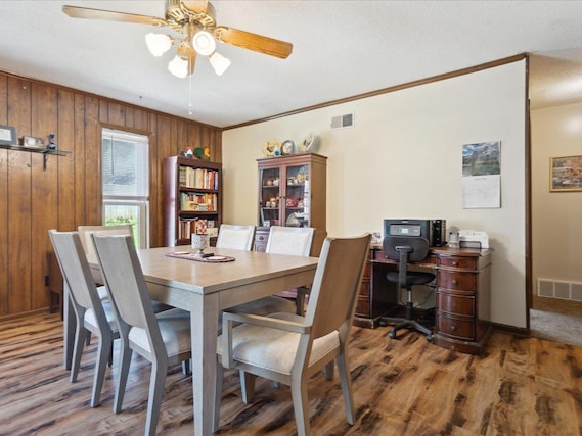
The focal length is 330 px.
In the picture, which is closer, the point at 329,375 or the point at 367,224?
the point at 329,375

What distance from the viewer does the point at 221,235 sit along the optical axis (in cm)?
303

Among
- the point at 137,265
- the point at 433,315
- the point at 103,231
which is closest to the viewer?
the point at 137,265

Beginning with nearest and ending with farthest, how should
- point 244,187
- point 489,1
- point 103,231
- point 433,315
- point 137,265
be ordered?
point 137,265 < point 489,1 < point 103,231 < point 433,315 < point 244,187

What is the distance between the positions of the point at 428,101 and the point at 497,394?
2.61 m

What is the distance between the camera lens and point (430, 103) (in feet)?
10.8

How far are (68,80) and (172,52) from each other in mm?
1352

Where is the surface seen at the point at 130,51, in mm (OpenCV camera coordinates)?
(-1334, -1388, 2790)

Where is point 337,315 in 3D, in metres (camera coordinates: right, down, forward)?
(0.21, 0.44, 1.50)

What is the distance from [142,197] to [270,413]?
3407 millimetres

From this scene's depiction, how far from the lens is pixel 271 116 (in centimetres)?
460

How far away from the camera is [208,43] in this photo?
1805 mm

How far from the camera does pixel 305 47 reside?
2.67m

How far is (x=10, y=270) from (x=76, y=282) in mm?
2092

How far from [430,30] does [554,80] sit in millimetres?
1842

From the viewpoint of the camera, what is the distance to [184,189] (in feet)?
14.6

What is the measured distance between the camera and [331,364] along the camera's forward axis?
7.03 feet

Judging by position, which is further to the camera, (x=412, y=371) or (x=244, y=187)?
(x=244, y=187)

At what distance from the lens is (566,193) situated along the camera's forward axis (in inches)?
154

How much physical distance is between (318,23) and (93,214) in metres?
3.17

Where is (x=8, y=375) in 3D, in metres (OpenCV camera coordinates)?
(-1.82, 1.01, 2.18)

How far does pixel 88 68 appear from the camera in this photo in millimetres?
3126

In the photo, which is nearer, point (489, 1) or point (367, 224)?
point (489, 1)
